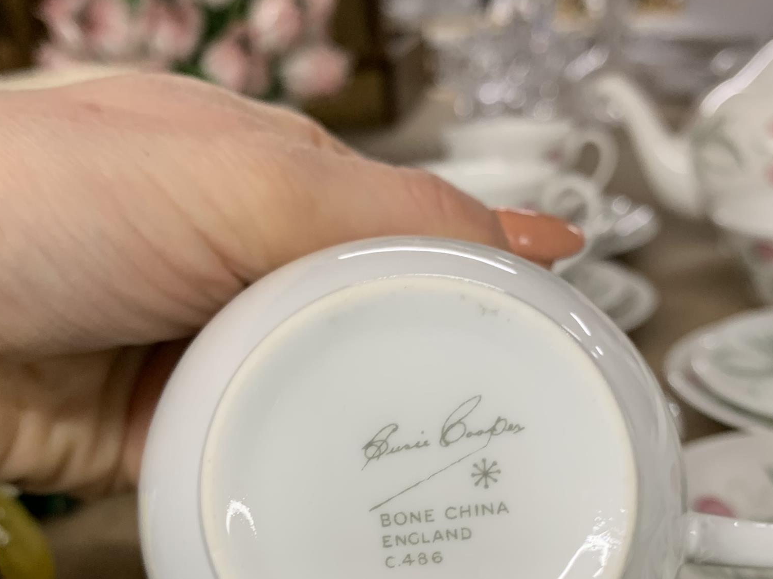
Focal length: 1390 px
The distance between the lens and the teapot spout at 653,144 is 65.1 cm.
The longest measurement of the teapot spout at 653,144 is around 8.0 cm.
